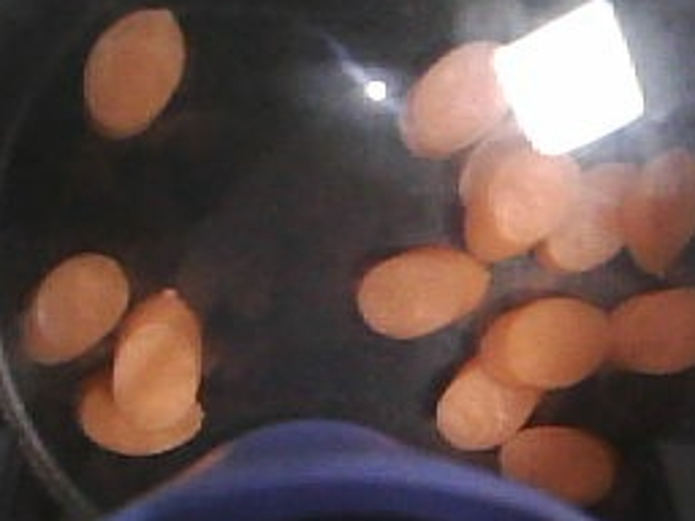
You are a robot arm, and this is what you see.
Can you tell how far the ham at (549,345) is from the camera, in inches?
~10.6 in
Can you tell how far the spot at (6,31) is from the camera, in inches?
~9.3 in
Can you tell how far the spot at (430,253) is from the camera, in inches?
~10.6 in
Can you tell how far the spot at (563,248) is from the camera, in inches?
~10.6 in
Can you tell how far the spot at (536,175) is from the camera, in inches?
~10.4 in
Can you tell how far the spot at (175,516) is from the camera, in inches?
~3.5 in
